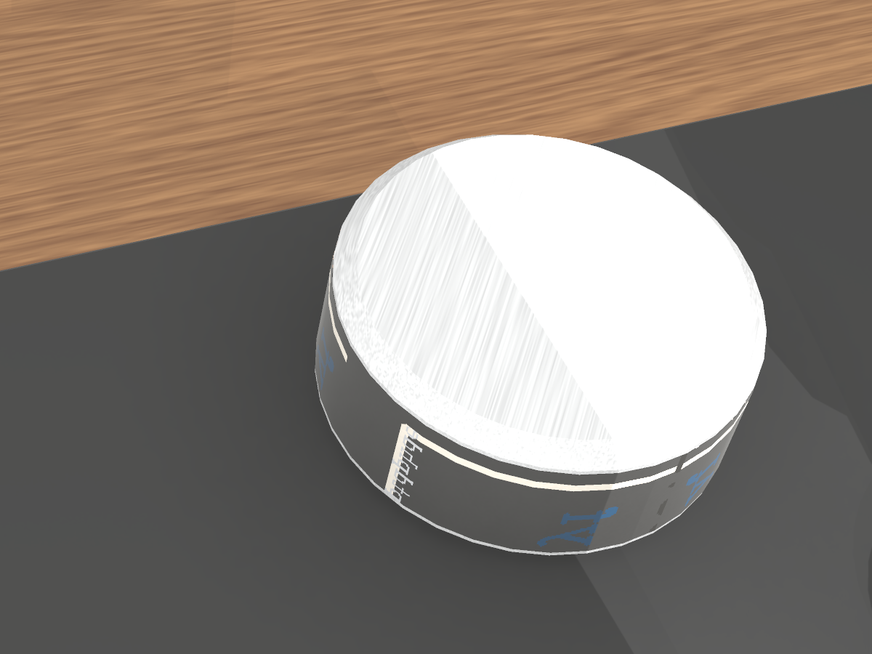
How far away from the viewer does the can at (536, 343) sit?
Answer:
39.8 centimetres
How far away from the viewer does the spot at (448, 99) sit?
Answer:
179.1 centimetres
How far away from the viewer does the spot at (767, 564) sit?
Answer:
41.8 centimetres
